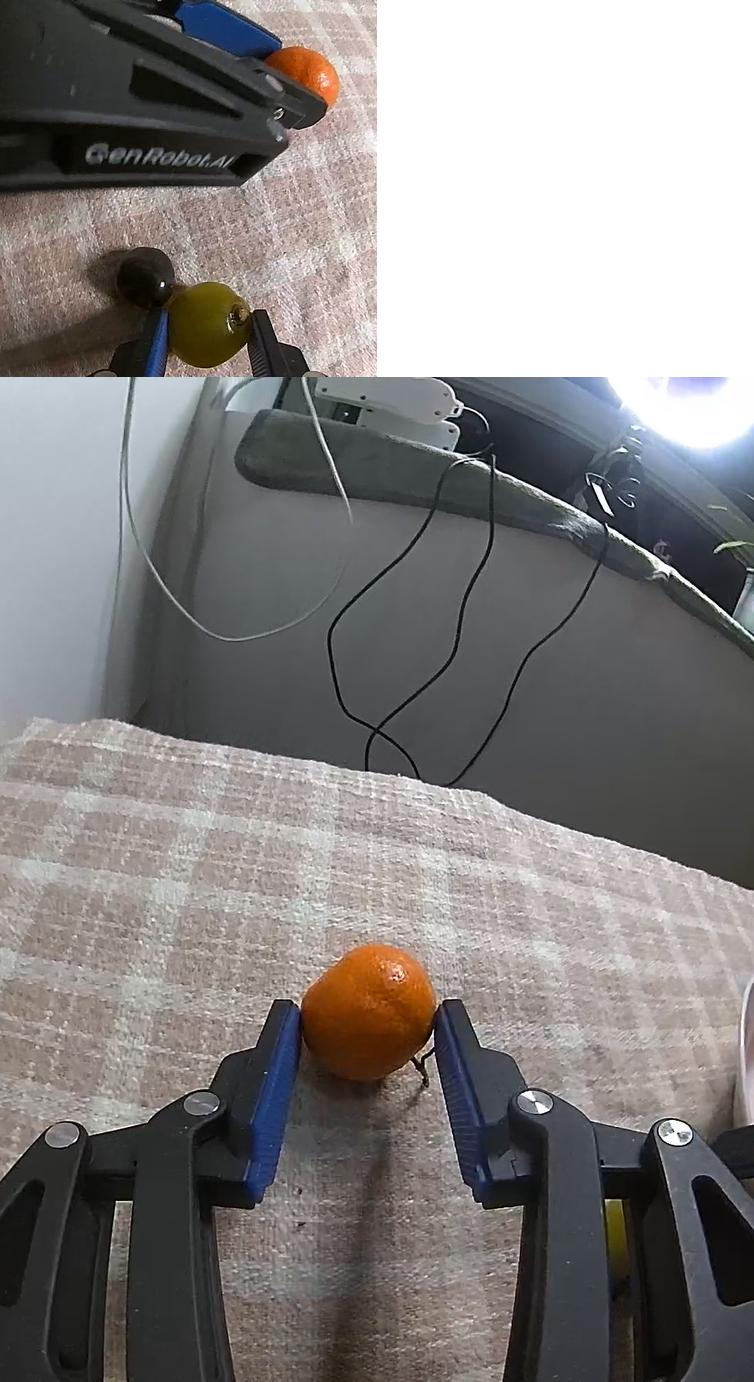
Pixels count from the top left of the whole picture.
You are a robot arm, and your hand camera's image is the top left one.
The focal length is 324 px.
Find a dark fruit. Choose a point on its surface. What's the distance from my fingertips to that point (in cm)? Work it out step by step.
Where the fingertips would meet: at (207, 325), depth ≈ 12.9 cm
Dark fruit: at (145, 284), depth ≈ 12.0 cm
Forward = object depth - fingertip depth = 12.0 - 12.9 = -0.9 cm
Right of the fingertips ≈ -2.3 cm
Down from the fingertips ≈ -1.9 cm
Distance = √(forward² + right² + down²) = √((-0.9)² + (-2.3)² + (-1.9)²) = 3.1 cm
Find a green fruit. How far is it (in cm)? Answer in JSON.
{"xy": [210, 325], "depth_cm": 10.9}
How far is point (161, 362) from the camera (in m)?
0.098
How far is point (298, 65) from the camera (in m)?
0.119
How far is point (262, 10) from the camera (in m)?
0.153
